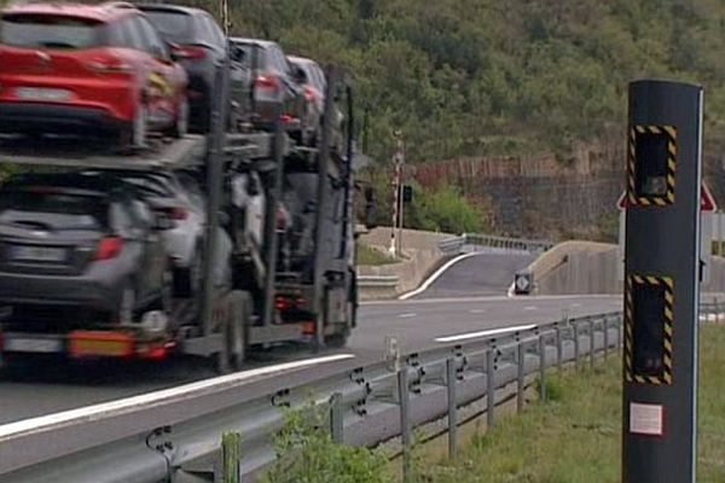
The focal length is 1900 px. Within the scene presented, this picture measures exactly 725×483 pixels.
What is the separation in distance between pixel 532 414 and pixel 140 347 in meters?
3.83

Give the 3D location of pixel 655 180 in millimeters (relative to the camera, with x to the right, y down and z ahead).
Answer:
(1661, -346, 10758)

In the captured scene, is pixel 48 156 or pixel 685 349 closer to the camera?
pixel 685 349

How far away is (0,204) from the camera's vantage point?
59.3ft

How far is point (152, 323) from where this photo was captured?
60.2 feet

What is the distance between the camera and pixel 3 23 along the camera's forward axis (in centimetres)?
1886

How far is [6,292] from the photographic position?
706 inches

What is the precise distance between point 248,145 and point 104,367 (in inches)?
115

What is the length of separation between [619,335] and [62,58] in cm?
1430

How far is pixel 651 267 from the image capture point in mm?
10766

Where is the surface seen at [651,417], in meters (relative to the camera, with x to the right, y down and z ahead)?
(1.67, 1.01, 10.95)

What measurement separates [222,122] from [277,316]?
433 cm

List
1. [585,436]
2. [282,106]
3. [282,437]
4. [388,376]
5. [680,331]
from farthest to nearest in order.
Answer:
[282,106] → [585,436] → [388,376] → [680,331] → [282,437]

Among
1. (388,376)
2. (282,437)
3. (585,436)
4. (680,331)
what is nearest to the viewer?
(282,437)

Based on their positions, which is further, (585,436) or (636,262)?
(585,436)

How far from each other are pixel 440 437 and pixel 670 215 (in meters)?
4.68

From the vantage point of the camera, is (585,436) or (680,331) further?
(585,436)

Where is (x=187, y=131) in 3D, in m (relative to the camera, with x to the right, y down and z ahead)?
(-1.82, -1.15, 19.77)

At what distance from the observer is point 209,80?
2034 cm

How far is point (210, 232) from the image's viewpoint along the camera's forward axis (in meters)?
19.5

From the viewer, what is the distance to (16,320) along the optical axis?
18359 mm

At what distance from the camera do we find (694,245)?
10.8 meters

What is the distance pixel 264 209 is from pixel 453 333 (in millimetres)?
15217
